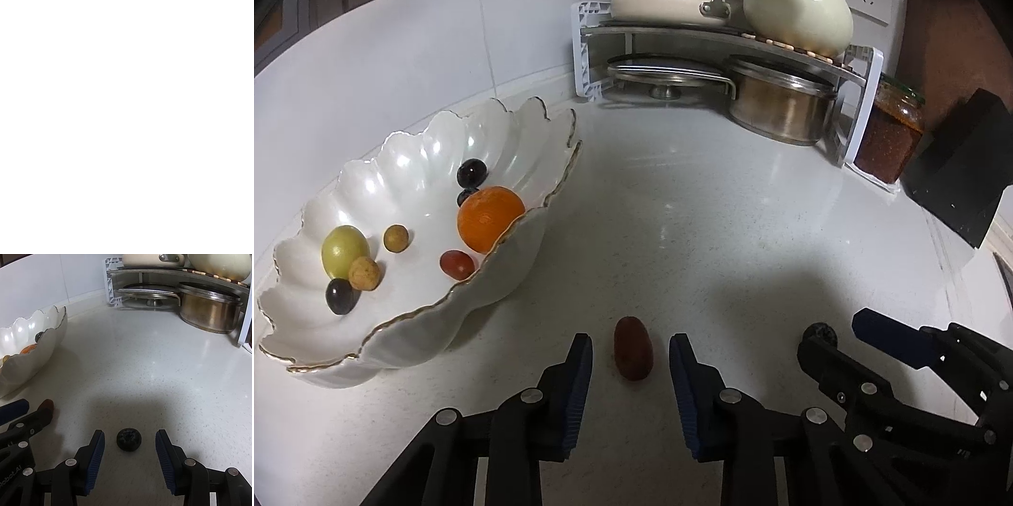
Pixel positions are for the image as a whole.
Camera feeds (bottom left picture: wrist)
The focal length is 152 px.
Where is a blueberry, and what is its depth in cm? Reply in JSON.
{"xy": [129, 440], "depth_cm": 12.5}
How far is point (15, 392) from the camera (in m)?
0.195
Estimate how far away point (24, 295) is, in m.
0.281
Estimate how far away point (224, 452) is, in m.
0.118
